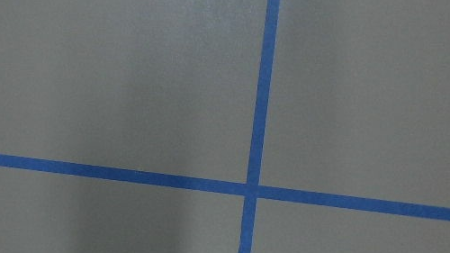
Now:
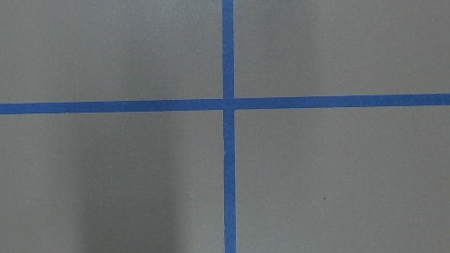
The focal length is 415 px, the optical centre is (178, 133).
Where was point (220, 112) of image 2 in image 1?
[242, 198]
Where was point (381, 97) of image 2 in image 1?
[418, 207]
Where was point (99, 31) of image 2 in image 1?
[119, 90]
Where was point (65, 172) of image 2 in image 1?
[61, 240]
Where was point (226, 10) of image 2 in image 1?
[261, 87]
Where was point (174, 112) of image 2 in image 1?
[190, 191]
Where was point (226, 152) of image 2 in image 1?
[241, 244]
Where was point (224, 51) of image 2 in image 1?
[253, 132]
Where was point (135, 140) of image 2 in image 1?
[143, 215]
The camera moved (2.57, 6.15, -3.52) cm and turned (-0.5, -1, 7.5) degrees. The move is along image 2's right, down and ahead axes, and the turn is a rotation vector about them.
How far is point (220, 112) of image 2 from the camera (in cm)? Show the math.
Same point in image 1: (242, 198)
Lens distortion: small
With the camera's turn undone = (242, 198) rotated by (0.5, 1, -7.5) degrees = (257, 185)
Disparity in y = 185 - 112 = 73 px
Pixels from centre = 185 - 133 = 52 px
Depth = (focal length * move down - pixels from centre * move ahead) / disparity = (415 * 6.15 - 52 * (-3.52)) / 73 = (2552.25 - (-183.04)) / 73 = 2735.29 / 73 = 37.5 cm
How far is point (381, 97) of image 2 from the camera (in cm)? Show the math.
Same point in image 1: (418, 207)
Lens distortion: small
With the camera's turn undone = (418, 207) rotated by (0.5, 1, -7.5) degrees = (435, 171)
Disparity in y = 171 - 97 = 74 px
Pixels from centre = 171 - 133 = 38 px
Depth = (focal length * move down - pixels from centre * move ahead) / disparity = (415 * 6.15 - 38 * (-3.52)) / 74 = (2552.25 - (-133.76)) / 74 = 2686.01 / 74 = 36.3 cm
